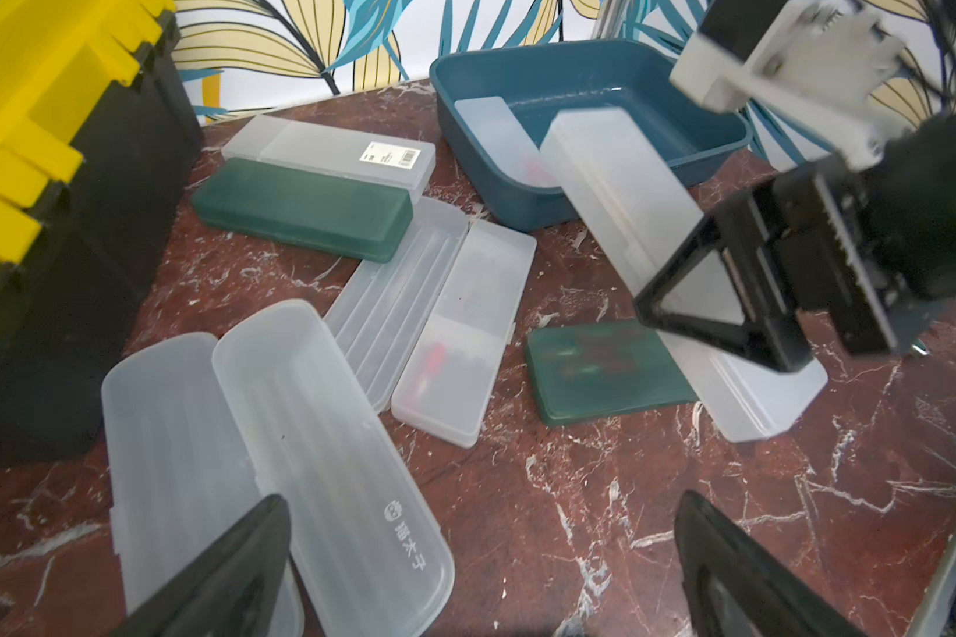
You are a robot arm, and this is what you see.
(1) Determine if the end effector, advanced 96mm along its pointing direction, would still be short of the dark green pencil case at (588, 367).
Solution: yes
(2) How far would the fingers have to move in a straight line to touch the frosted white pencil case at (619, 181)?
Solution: Looks like 8in.
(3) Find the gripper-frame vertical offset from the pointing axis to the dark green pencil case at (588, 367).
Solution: Move 4in down.
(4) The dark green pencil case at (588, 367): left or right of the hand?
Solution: right
